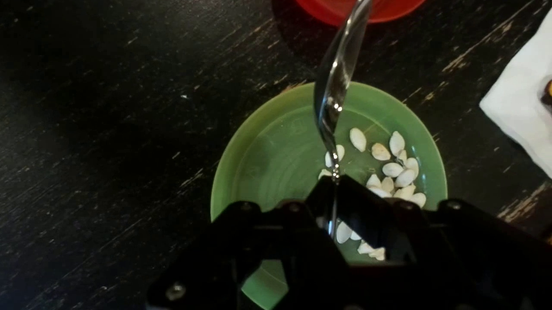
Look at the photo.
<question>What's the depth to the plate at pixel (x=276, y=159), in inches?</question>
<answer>9.7 inches.</answer>
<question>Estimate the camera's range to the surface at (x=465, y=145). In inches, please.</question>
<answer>10.9 inches.</answer>
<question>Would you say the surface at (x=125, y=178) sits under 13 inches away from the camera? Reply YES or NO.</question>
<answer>YES.</answer>
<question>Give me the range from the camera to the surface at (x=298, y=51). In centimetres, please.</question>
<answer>24.5 centimetres.</answer>
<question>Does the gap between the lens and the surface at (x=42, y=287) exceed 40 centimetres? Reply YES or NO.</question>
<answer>NO.</answer>
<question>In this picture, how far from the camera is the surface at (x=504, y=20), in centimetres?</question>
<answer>27.4 centimetres.</answer>
